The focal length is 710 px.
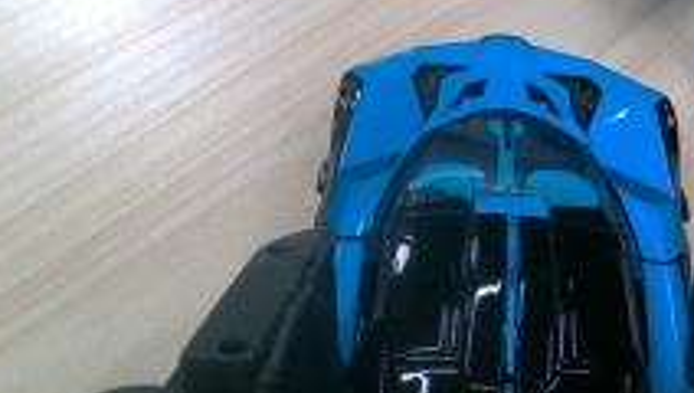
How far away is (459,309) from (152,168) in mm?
97

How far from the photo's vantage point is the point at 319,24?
18.9 centimetres

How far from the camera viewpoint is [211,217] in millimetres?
155

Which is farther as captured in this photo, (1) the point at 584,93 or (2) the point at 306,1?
(2) the point at 306,1

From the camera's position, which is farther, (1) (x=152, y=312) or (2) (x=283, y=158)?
(2) (x=283, y=158)

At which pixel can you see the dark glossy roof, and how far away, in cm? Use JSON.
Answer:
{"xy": [505, 348], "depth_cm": 8.3}

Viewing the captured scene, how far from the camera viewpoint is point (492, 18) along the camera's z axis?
188 mm

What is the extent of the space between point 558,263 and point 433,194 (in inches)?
0.85

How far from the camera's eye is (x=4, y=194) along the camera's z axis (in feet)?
0.530

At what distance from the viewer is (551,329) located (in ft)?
0.275

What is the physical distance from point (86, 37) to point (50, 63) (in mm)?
11

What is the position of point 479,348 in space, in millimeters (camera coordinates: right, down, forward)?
(16, 18, 83)

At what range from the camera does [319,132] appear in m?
0.167

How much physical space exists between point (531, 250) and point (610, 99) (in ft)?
0.189

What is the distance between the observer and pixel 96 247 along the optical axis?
0.152 metres

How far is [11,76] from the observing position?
0.183m

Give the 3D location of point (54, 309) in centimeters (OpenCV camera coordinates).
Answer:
(-5.5, 2.2, 14.4)

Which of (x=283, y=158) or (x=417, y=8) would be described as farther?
(x=417, y=8)
